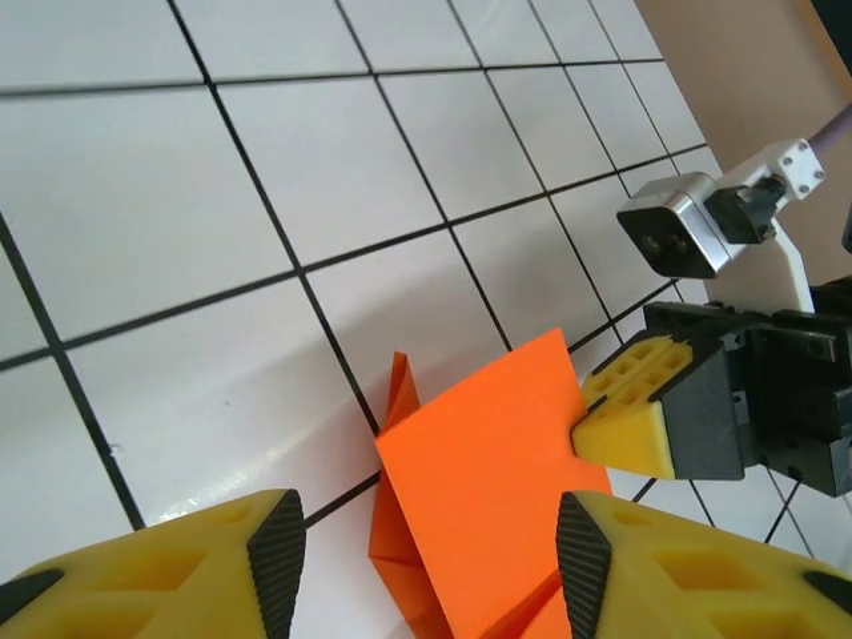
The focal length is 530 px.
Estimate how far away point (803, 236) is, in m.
0.581
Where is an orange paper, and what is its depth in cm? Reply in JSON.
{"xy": [481, 462], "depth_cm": 20.6}
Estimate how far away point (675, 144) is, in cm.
50.5
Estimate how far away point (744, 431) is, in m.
0.219
